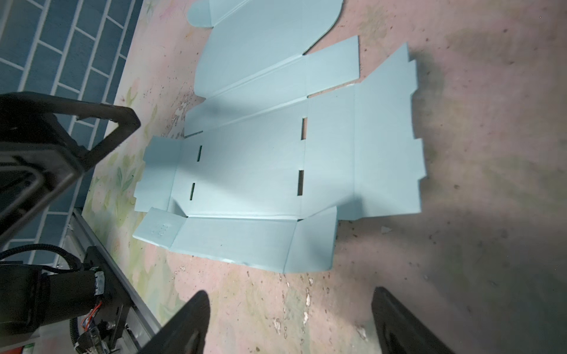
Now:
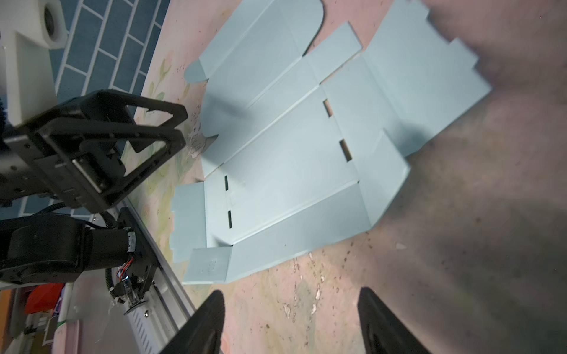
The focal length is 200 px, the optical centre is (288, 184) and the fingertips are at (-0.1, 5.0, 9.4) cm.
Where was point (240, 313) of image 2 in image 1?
[226, 341]
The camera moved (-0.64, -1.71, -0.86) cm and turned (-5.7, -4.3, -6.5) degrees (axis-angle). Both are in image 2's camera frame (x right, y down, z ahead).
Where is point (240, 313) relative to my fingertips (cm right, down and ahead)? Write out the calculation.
In image 1: (226, 341)
Lens distortion: small
Corrected for the turn = (226, 341) rotated by (5.7, 4.3, 6.5) degrees = (231, 302)
Disparity in y = 302 - 313 = -11 px
Pixels from centre = 302 - 184 = 118 px
Depth = (focal length × move down - pixels from centre × move ahead) / disparity = (200 × (-1.71) - 118 × (-0.86)) / (-11) = (-342 - (-101.48)) / (-11) = -240.52 / (-11) = 21.9 cm
Right of the camera ≈ -5.3 cm
Down from the camera ≈ 13.2 cm
Offset = (right, down, depth) - fingertips = (-5.3, 13.2, 21.9) - (-0.1, 5.0, 9.4) = (-5.2, 8.2, 12.5) cm
Between the fingers? no
